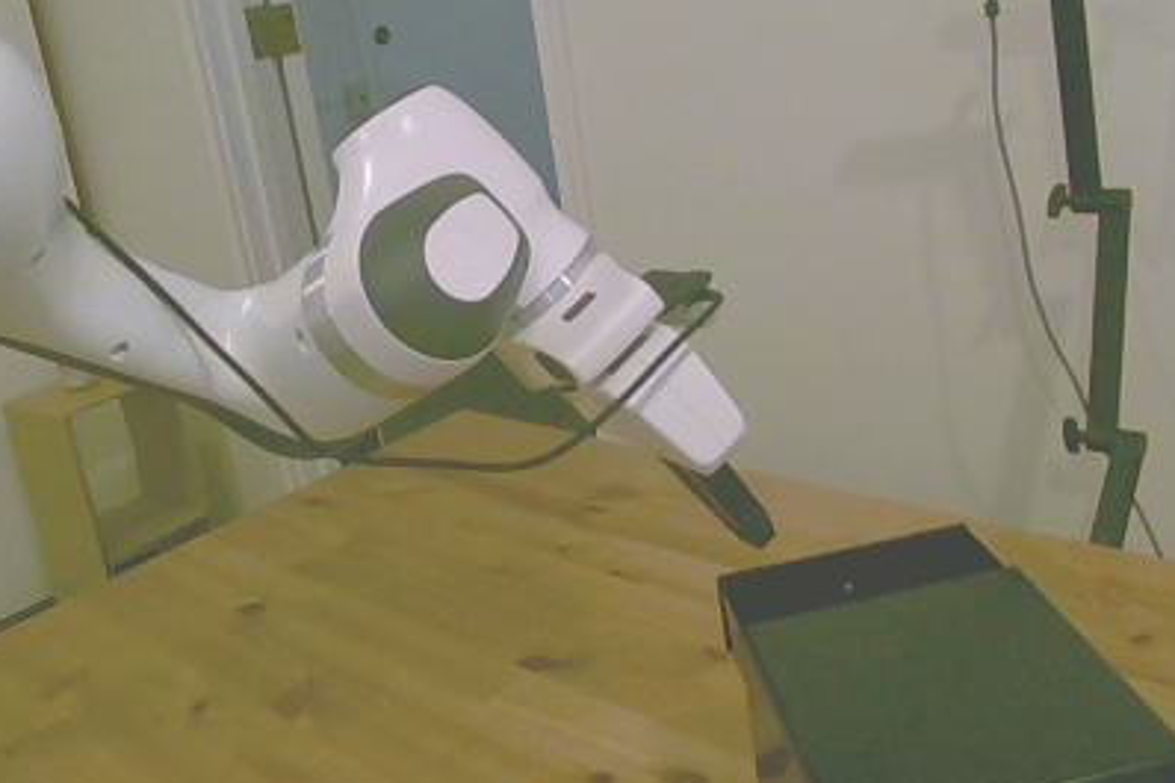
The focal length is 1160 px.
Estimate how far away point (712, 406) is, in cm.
61.2
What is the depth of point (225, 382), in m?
0.597
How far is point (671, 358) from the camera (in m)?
0.610
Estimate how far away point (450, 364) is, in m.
0.564
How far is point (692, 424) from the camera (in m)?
0.608
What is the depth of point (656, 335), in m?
0.617
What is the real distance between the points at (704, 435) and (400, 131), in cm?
22.5
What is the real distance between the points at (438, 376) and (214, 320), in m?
0.128
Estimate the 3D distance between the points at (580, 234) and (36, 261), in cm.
28.3
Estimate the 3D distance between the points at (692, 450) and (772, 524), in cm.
14.1
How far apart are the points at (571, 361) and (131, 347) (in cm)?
21.3
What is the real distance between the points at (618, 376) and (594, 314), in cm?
3.6
